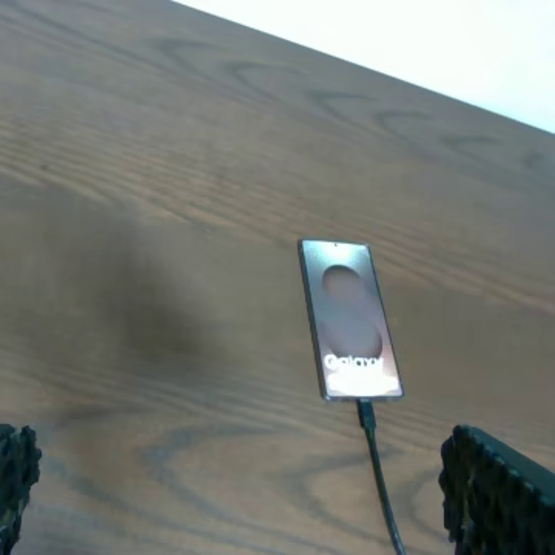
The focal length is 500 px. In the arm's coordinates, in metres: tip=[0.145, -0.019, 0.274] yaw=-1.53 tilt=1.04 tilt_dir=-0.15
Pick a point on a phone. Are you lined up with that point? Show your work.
Phone: at (347, 316)
Spot straight below the gripper: (105, 549)
Gap right in the picture ≈ 0.195 m
Gap up in the picture ≈ 0.199 m
Picture right, in the arm's axes = (cos(yaw), sin(yaw)) = (cos(-1.53), sin(-1.53)) = (0.041, -0.999)
Picture up, in the arm's axes = (-sin(yaw), cos(yaw)) = (0.999, 0.041)
Move = gap right × picture right + gap up × picture up = 0.195 × (0.041, -0.999) + 0.199 × (0.999, 0.041) = (0.207, -0.187) m
Target = tip + move = (0.145, -0.019) + (0.207, -0.187) = (0.352, -0.206) m
Distance to move = √(0.207² + (-0.187)²) = 0.279 m
Lined up (within 0.02 m)? 0.279 ≥ 0.02, so no
